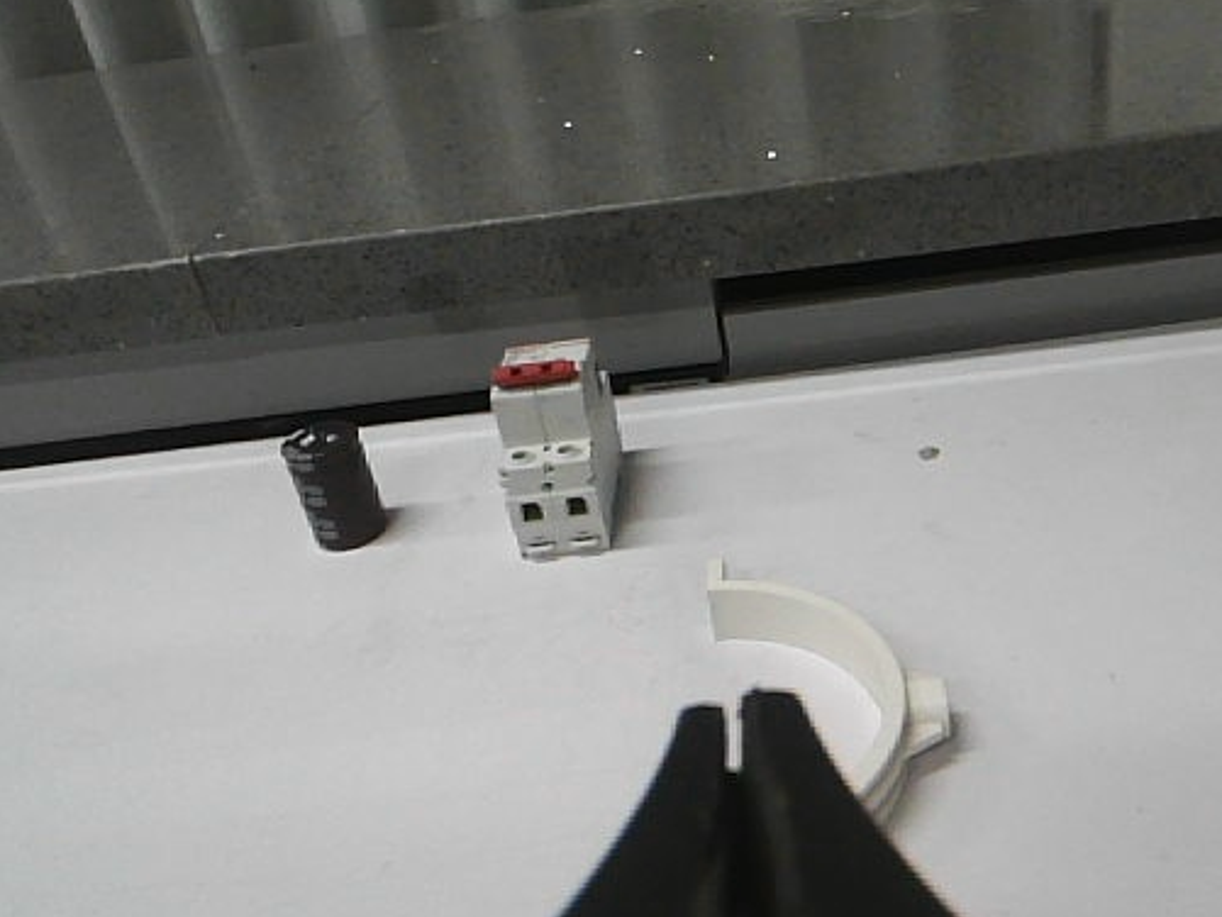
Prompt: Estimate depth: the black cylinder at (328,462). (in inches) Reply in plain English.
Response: The black cylinder at (328,462) sits about 18.8 in away.

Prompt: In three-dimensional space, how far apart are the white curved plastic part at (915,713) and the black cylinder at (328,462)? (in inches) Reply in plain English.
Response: It's about 10.3 in.

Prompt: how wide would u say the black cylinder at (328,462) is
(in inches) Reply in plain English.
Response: Somewhere near 1.1 in.

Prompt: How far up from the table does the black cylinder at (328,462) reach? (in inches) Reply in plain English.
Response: It's 1.8 in tall.

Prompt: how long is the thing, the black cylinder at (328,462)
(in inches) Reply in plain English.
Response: It's 2.1 in long.

